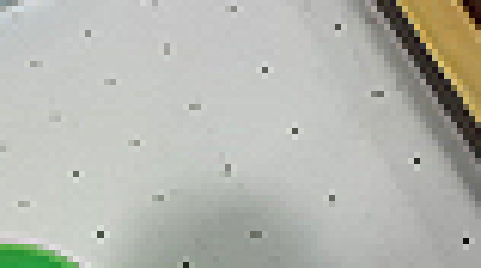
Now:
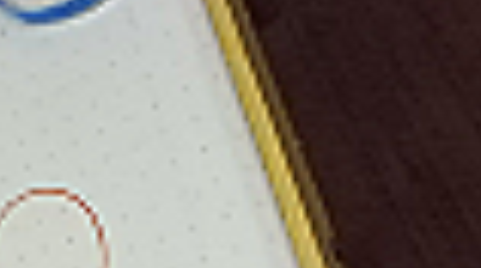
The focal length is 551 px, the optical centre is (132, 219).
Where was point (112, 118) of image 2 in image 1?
[123, 191]
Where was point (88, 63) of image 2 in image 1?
[57, 81]
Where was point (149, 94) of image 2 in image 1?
[203, 135]
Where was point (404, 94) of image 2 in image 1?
hidden
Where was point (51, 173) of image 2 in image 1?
out of view
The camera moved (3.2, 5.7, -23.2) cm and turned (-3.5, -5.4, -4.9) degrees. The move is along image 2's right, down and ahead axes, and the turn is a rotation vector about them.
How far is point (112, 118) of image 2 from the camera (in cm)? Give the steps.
Match in image 1: (123, 191)
Lens distortion: small
Without the rotation = (123, 191) rotated by (3.5, 5.4, 4.9) degrees = (179, 159)
Parallax in x = 179 - 112 = 67 px
Pixels from centre = 179 - 132 = 47 px
Depth = (focal length * move right - pixels from centre * move ahead) / parallax = (551 * 3.2 - 47 * (-23.2)) / 67 = (1763.2 - (-1090.4)) / 67 = 2853.6 / 67 = 42.6 cm
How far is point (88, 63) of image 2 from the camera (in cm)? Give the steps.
Match in image 1: (57, 81)
Lens distortion: small
Without the rotation = (57, 81) rotated by (3.5, 5.4, 4.9) degrees = (122, 42)
Parallax in x = 122 - 88 = 34 px
Pixels from centre = 122 - 132 = -10 px
Depth = (focal length * move right - pixels from centre * move ahead) / parallax = (551 * 3.2 - (-10) * (-23.2)) / 34 = (1763.2 - 232) / 34 = 1531.2 / 34 = 45.0 cm
